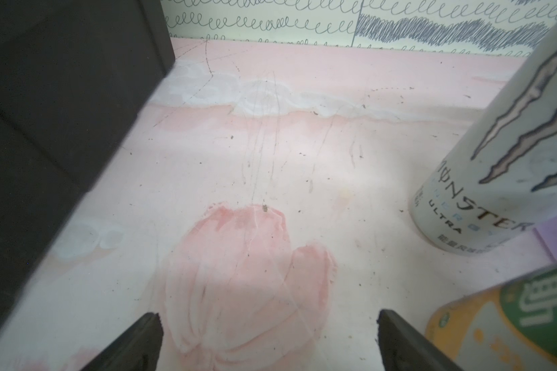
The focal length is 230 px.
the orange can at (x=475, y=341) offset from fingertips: right: 0.086 metres / down: 0.005 metres / back: 0.004 metres
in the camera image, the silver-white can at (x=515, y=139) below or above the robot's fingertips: above
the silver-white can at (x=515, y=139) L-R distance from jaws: right: 0.109 metres
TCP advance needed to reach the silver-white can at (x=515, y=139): 0.037 metres
